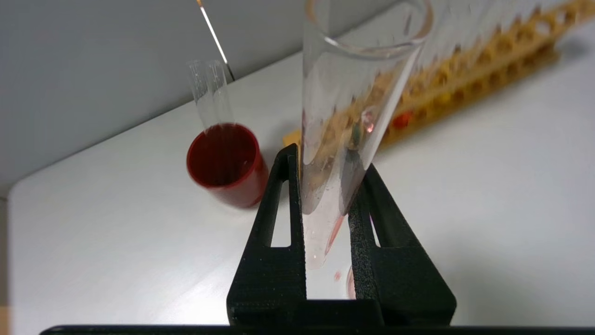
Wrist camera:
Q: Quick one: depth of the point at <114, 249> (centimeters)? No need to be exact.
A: 39 cm.
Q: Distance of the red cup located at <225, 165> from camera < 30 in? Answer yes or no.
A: Yes.
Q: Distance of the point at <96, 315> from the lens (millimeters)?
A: 361 mm.
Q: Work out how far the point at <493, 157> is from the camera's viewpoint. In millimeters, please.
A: 380 mm.
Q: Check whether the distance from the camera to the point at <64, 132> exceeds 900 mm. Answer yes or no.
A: No.
